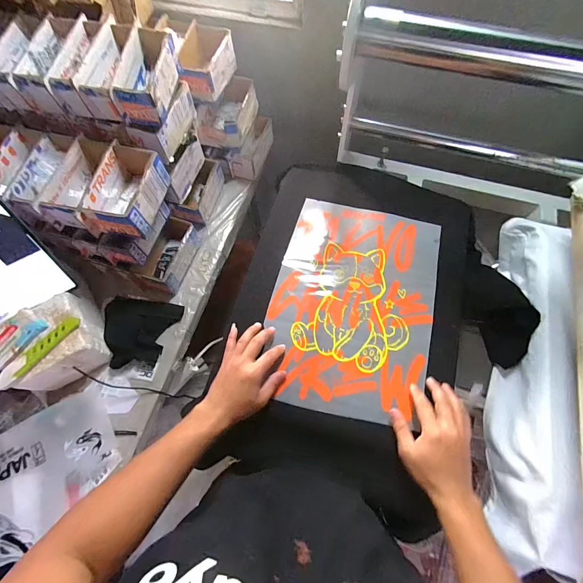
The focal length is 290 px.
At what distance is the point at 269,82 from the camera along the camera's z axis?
79.4cm

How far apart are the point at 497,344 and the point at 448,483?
331 millimetres

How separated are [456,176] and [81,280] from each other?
3.183 feet

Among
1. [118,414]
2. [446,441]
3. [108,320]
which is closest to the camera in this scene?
[446,441]

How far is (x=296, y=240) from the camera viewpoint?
1.970 ft

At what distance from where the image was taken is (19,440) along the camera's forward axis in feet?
1.836

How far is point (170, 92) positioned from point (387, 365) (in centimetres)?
65.9

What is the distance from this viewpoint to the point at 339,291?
0.557 metres

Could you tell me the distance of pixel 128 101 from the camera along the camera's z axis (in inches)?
20.71

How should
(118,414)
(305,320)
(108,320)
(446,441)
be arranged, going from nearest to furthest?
(446,441) < (305,320) < (118,414) < (108,320)

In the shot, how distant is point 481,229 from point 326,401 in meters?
0.602

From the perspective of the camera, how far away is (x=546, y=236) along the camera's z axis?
1.976ft

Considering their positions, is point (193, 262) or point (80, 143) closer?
point (80, 143)

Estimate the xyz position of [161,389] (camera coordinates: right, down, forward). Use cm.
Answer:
(-27.8, 21.1, 63.2)

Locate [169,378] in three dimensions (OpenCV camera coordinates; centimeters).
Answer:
(-26.7, 19.1, 64.3)

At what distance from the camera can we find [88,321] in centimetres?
60.7

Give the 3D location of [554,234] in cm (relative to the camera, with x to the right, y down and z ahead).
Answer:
(52.9, -11.5, 59.3)

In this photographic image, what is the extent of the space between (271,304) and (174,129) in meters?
0.423

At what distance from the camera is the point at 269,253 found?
58.6cm

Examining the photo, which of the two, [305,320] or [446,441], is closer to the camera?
[446,441]

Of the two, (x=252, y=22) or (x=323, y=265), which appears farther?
(x=252, y=22)

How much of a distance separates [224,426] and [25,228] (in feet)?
1.679

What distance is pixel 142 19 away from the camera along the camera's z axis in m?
0.671
